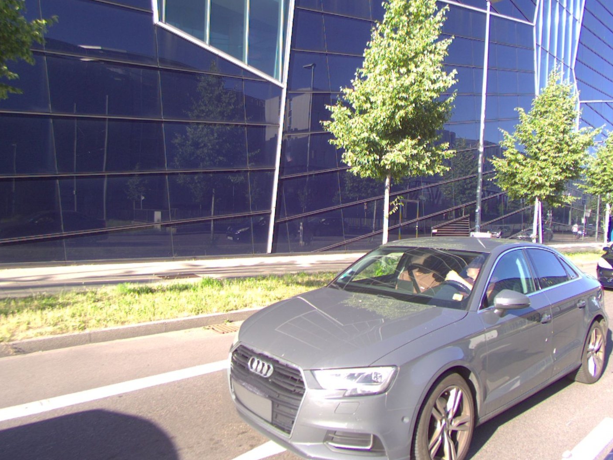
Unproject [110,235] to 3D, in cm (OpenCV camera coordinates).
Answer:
(-495, 14, 1073)

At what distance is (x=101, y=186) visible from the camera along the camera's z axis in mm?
10502

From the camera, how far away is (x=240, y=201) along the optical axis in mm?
13267

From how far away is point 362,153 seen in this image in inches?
401

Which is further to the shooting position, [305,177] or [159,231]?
[305,177]

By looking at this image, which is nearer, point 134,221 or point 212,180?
point 134,221

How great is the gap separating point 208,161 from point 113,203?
9.67 ft

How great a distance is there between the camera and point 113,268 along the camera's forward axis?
992cm

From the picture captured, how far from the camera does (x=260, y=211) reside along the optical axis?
13736 mm

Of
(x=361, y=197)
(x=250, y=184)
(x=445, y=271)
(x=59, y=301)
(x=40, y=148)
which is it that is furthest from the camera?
(x=361, y=197)

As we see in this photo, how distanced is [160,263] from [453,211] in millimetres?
15285

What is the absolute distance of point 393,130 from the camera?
10.9m

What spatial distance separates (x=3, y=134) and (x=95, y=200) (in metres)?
2.31

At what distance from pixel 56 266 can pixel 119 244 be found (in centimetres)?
155

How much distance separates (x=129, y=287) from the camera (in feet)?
25.4

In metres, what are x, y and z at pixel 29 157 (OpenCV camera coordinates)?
(-6.22, -1.57, 9.44)

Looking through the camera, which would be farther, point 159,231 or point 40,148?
point 159,231

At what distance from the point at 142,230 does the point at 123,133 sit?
2427 millimetres

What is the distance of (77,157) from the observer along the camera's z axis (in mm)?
10071

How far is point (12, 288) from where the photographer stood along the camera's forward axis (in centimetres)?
734

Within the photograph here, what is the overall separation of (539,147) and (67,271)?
16.5m

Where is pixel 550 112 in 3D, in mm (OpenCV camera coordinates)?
(9791, -4543, 17676)

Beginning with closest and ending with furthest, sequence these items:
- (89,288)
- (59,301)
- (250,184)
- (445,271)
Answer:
(445,271) < (59,301) < (89,288) < (250,184)
